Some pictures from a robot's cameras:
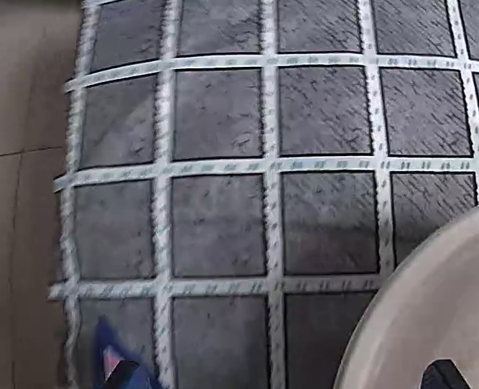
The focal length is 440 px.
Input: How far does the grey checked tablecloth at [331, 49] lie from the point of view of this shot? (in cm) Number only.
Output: 24.5
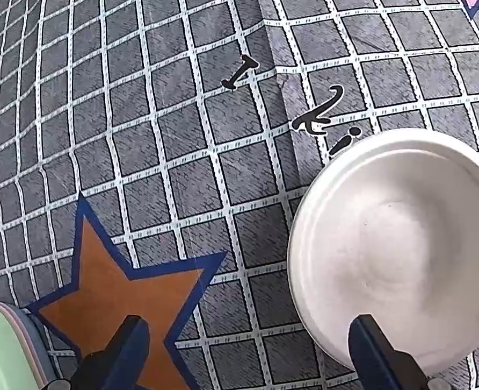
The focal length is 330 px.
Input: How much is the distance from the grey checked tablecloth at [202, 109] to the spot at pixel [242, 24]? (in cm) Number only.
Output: 9.2
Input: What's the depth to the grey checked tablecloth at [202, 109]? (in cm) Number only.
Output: 28.1
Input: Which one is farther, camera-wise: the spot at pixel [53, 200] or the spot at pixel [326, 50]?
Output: spot at pixel [53, 200]
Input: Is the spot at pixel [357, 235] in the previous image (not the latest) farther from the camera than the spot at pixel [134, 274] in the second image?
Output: no
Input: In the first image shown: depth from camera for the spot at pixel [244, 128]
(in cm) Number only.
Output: 24.5
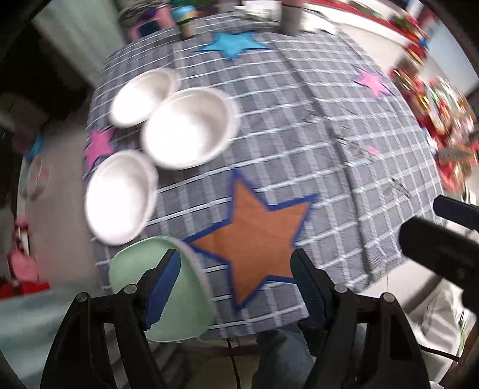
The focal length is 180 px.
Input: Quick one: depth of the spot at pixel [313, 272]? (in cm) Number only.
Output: 8.2
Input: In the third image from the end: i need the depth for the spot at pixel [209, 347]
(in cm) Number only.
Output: 22.6
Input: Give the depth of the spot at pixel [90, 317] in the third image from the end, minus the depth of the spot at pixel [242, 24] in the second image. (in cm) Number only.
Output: -4.2
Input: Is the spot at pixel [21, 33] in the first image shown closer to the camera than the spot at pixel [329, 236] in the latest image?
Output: no
